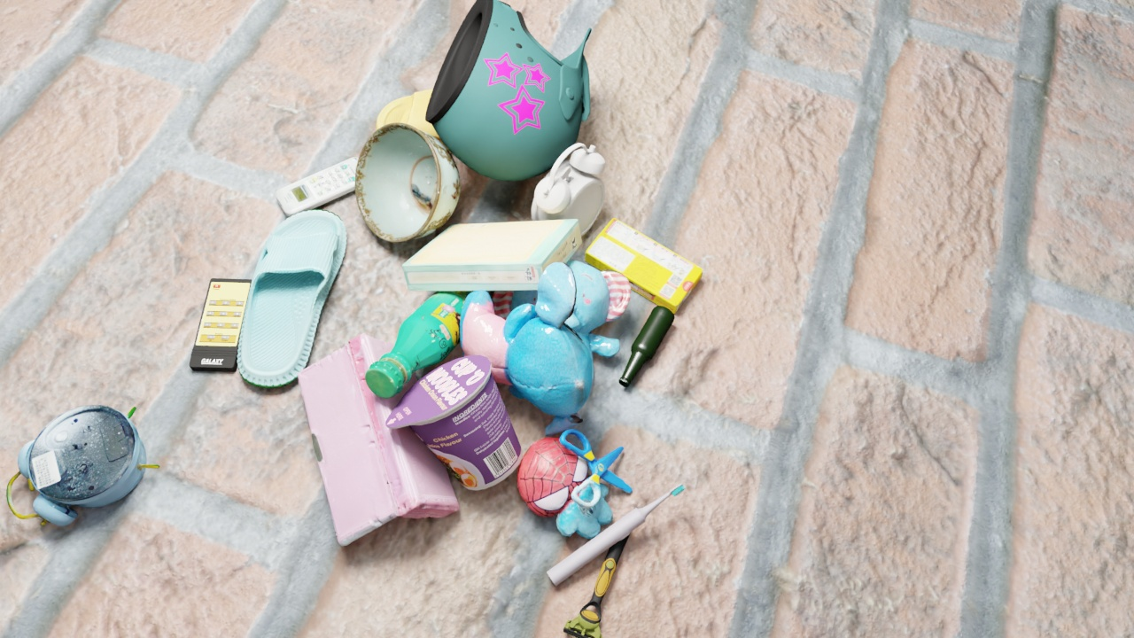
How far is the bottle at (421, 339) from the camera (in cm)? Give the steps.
Edges: (370, 389), (466, 293)
True size across the view ~ 16.7 cm
Apparent size = sqrt((466 - 370)**2 + (389 - 293)**2) = 136 px
Focal length ~ 810 px
Distance from the camera = focal length * true size / apparent size = 810 * 16.7 / 136 = 99.5 cm
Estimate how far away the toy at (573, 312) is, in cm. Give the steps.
Edges: (505, 317), (620, 316)
True size across the view ~ 14.8 cm
Apparent size = sqrt((620 - 505)**2 + (317 - 316)**2) = 115 px
Distance from the camera = focal length * true size / apparent size = 810 * 14.8 / 115 = 104.2 cm
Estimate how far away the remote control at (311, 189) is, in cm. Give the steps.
Edges: (277, 200), (357, 166)
True size across the view ~ 12.6 cm
Apparent size = sqrt((357 - 277)**2 + (200 - 166)**2) = 87 px
Distance from the camera = focal length * true size / apparent size = 810 * 12.6 / 87 = 117.3 cm
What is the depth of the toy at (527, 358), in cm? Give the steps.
Edges: (485, 312), (558, 432)
True size across the view ~ 16.8 cm
Apparent size = sqrt((558 - 485)**2 + (432 - 312)**2) = 140 px
Distance from the camera = focal length * true size / apparent size = 810 * 16.8 / 140 = 97.2 cm
